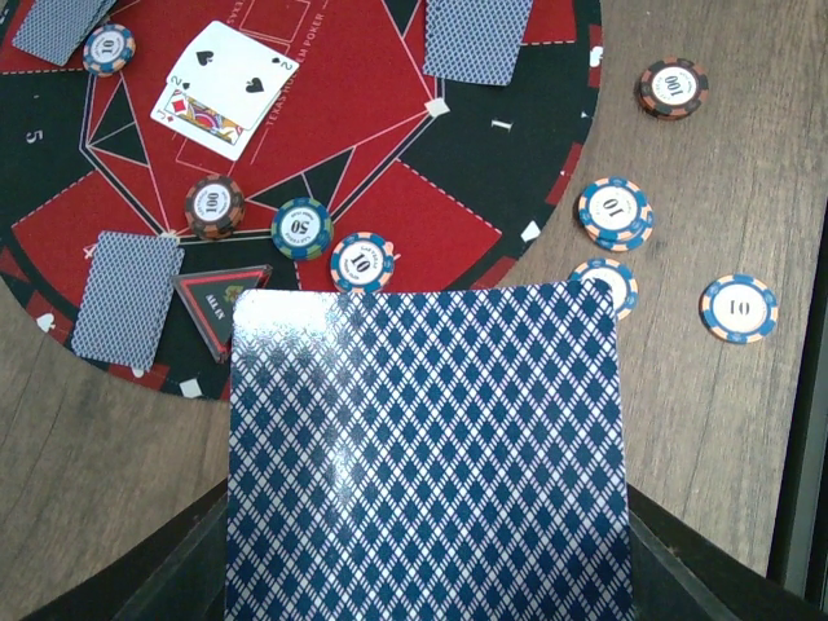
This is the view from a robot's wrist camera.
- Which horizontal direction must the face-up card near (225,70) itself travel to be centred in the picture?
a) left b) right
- b
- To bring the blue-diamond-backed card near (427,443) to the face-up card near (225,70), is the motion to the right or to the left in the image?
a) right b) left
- b
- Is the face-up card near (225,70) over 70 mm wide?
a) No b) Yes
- a
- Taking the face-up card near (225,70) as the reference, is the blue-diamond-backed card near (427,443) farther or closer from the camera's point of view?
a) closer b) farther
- a
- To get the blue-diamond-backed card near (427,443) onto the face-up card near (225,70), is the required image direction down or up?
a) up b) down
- a
